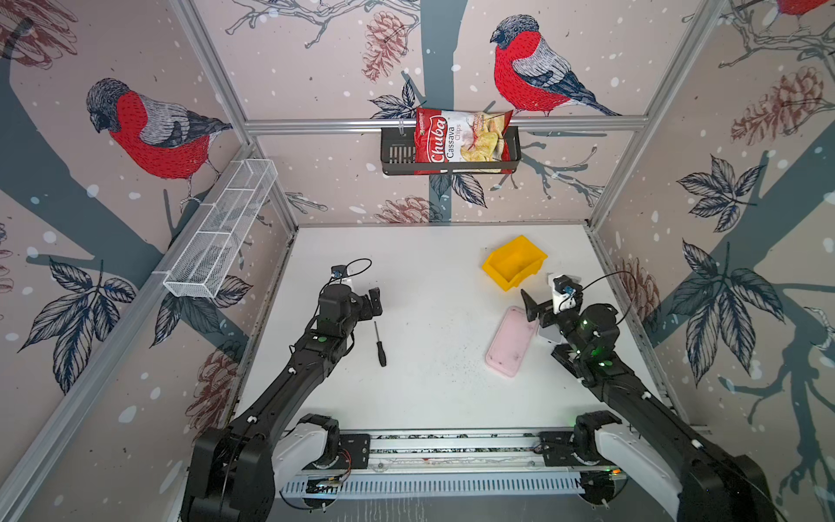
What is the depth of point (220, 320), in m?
0.861
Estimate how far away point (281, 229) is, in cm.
123.6
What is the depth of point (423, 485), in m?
0.709
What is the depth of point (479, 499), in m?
0.696
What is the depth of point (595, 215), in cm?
123.1
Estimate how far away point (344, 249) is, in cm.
117.0
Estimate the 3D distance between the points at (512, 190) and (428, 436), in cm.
84.7
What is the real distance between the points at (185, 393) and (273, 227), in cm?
58.8
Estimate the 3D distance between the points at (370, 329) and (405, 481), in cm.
39.5
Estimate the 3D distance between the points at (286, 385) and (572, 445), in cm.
65.6
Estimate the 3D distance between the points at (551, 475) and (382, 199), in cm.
96.1
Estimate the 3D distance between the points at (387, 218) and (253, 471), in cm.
95.6
